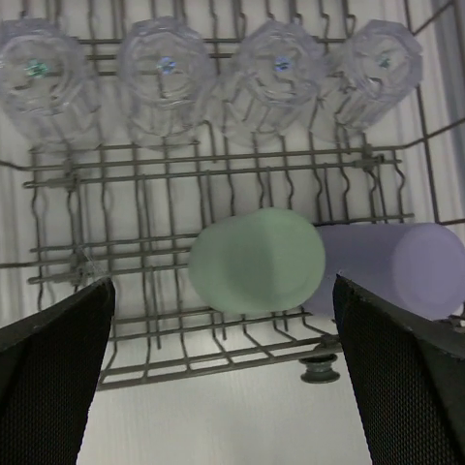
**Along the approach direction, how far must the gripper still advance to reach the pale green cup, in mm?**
46

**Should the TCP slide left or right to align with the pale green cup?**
right

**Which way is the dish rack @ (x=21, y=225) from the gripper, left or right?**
left

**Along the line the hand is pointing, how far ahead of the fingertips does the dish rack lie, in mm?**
140

